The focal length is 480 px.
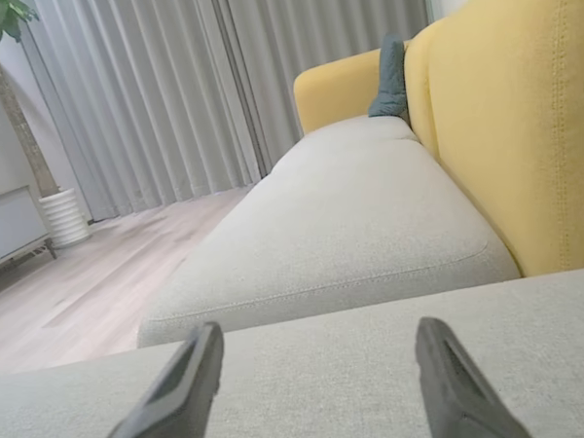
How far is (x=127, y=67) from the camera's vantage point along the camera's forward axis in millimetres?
3909

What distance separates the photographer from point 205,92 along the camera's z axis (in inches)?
152.33

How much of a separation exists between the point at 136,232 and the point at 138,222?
0.368m

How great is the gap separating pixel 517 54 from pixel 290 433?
1.593 ft

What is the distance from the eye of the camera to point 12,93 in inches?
135.43

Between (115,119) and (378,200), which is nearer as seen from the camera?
(378,200)

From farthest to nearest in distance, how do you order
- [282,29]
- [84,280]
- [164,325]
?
[282,29] → [84,280] → [164,325]

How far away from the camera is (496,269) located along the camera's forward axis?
0.615 meters

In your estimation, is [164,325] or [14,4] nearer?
[164,325]

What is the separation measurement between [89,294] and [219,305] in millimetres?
1713

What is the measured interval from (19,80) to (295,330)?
13.374ft

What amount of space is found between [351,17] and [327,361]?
142.77 inches

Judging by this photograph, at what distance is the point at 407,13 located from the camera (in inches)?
140.23

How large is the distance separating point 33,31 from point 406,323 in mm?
4347

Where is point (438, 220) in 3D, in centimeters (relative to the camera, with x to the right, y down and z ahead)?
(21.9, 0.2, 71.5)

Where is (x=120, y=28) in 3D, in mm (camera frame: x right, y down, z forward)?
(-1265, -1388, 3845)

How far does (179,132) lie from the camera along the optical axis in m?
3.981

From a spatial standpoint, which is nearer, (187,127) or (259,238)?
(259,238)

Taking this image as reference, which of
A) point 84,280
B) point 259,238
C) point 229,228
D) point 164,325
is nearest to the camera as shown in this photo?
point 164,325

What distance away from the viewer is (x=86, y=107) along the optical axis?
4.022 meters

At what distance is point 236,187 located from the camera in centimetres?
399.6

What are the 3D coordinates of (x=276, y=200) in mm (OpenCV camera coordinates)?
(-33, -40, 1099)

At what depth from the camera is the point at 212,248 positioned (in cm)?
87.0
